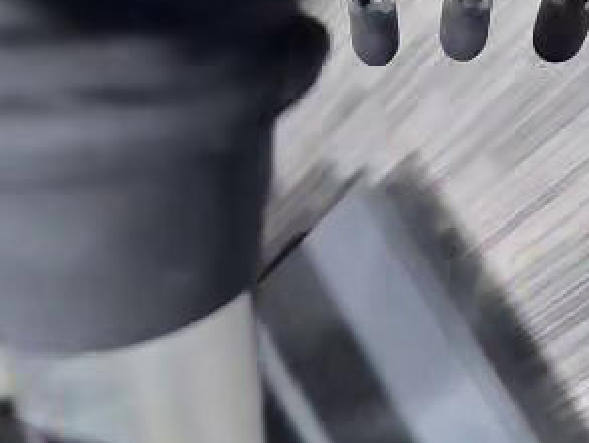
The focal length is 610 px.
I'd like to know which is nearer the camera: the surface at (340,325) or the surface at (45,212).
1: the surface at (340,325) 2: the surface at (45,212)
2
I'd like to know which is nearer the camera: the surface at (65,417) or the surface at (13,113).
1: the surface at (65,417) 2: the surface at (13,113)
2
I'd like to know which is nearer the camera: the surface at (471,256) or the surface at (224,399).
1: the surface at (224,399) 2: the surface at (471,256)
1
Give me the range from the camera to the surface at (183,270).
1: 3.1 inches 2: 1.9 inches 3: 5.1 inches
1
